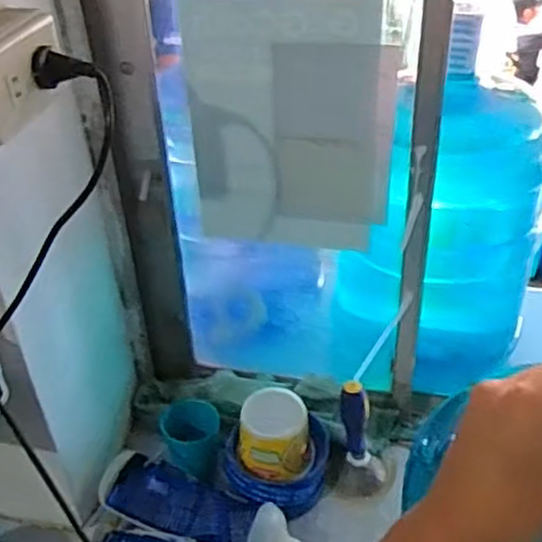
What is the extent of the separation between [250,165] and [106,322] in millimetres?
258

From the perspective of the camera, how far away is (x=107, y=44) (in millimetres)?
720

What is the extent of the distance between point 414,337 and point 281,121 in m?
0.31

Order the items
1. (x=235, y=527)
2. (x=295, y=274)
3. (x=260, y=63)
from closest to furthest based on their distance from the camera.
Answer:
(x=260, y=63)
(x=235, y=527)
(x=295, y=274)

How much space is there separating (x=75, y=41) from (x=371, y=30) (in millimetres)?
292

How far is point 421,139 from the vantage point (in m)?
0.72

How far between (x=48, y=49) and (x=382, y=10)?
0.31m

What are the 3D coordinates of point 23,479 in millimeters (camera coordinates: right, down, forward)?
(-305, 256, 835)

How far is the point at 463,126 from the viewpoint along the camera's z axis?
0.78 m

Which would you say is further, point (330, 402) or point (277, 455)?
point (330, 402)

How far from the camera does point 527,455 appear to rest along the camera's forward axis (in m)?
0.38

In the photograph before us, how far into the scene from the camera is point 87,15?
694 mm

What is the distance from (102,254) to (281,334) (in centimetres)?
27.5

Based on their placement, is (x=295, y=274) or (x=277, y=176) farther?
(x=295, y=274)

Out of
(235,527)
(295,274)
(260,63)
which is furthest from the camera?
(295,274)

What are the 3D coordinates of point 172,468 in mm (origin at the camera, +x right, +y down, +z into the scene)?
(-124, 247, 864)

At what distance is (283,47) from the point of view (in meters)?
0.70

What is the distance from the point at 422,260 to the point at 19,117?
0.46 m

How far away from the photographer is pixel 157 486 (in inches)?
33.45

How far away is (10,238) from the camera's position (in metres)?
0.65

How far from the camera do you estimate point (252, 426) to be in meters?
0.83

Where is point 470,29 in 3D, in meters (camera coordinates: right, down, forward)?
(0.212, -0.257, 0.773)

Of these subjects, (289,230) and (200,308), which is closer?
(289,230)
